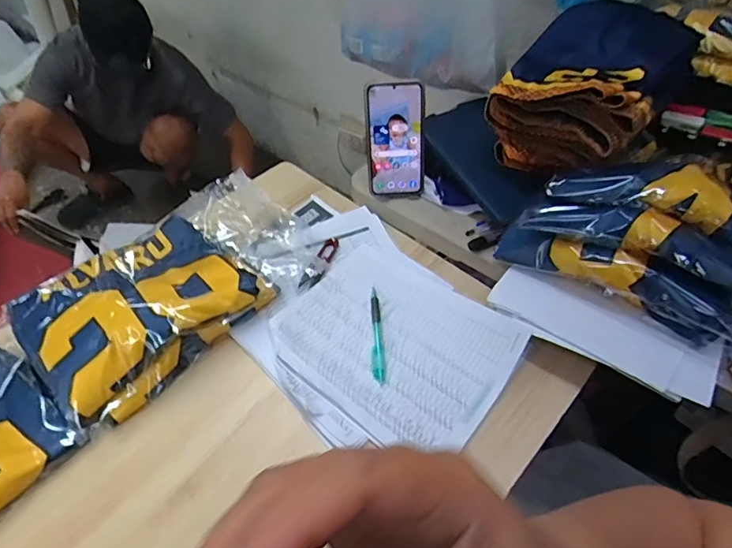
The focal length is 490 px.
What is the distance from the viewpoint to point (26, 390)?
0.564 m

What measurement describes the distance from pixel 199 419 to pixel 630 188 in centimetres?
55.2

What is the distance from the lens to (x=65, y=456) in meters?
0.528

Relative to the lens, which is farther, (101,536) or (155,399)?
(155,399)

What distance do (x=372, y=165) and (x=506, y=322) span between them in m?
0.303

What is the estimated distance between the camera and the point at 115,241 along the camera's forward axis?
175.5cm

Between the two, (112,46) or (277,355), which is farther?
(112,46)

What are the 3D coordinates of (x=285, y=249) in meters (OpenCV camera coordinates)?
(-0.110, -0.033, 0.682)

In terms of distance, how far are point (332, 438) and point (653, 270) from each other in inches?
15.48

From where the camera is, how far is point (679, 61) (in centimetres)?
67.8

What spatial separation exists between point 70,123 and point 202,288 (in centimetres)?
143.8

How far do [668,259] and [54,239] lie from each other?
1.323m

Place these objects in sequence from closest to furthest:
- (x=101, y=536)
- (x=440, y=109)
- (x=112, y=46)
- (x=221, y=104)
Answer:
(x=101, y=536) < (x=440, y=109) < (x=112, y=46) < (x=221, y=104)

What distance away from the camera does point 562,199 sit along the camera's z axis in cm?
55.8

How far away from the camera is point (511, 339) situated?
0.579 m

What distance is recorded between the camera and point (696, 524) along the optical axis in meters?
0.297

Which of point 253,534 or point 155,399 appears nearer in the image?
point 253,534

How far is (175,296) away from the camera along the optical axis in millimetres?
590

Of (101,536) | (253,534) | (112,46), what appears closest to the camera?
(253,534)

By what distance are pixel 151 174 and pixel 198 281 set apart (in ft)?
5.175

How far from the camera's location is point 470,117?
743 millimetres

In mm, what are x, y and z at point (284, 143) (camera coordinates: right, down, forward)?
(-355, -571, 2158)

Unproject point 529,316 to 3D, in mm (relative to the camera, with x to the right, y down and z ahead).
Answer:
(212, 56, 625)
